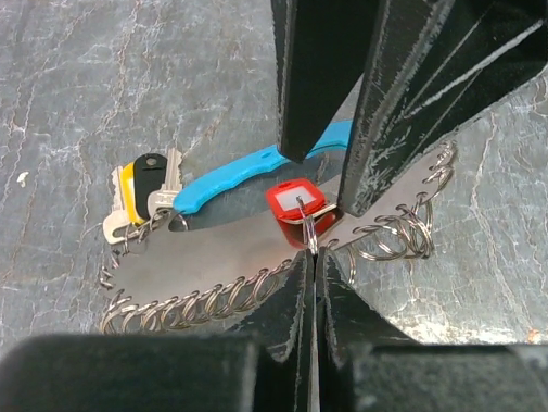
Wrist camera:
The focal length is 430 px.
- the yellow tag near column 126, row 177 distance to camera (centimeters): 25
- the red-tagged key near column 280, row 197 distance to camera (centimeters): 18
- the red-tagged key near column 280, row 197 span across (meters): 0.02
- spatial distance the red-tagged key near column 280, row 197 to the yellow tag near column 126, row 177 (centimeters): 13
